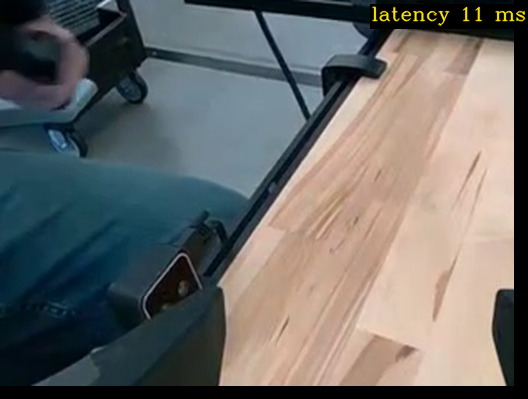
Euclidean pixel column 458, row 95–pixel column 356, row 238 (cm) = 19.8
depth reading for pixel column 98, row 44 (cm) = 161.0
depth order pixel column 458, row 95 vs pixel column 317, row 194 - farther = pixel column 458, row 95
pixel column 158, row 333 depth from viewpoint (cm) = 8.2
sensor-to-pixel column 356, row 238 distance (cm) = 37.1
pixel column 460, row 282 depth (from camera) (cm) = 32.9
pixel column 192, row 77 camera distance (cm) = 201.3
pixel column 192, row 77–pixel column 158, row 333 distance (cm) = 199.1
